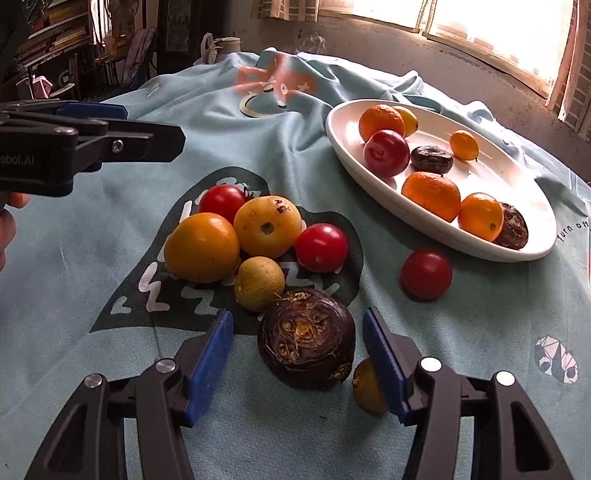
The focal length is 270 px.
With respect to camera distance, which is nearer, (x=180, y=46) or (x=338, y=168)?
(x=338, y=168)

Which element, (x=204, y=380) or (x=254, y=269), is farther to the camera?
(x=254, y=269)

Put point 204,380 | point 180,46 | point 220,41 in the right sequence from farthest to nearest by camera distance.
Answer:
point 180,46 > point 220,41 > point 204,380

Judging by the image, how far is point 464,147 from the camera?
246 mm

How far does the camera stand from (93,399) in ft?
0.167

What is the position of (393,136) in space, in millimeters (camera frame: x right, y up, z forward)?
(78, 83, 194)

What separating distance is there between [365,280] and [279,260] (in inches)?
2.04

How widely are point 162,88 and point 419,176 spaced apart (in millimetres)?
373

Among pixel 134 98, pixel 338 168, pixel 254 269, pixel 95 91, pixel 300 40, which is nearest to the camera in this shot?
pixel 254 269

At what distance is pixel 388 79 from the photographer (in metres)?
0.486

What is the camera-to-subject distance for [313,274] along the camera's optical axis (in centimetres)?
15.5

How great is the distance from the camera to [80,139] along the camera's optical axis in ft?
0.211

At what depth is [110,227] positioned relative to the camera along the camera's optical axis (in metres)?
0.165

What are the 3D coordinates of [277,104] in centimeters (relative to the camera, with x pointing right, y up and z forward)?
(-2.3, 17.4, 31.4)

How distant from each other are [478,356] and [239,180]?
0.204 meters

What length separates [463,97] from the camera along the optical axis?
0.772 metres

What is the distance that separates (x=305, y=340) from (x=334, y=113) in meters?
0.212

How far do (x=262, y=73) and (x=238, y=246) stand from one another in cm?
33.9

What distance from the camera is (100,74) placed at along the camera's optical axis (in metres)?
2.037

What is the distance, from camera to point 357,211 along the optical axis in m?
0.185

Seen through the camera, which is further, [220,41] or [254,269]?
[220,41]

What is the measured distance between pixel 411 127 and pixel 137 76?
193.1cm

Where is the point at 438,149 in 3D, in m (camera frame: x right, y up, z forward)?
(0.140, 0.090, 0.228)
